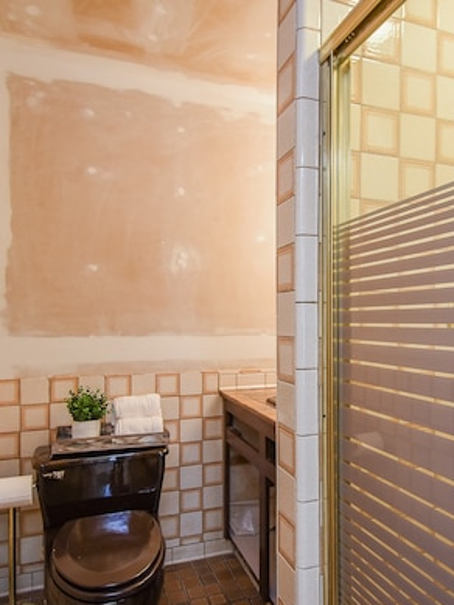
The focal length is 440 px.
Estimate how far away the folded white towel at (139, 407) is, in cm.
210.4
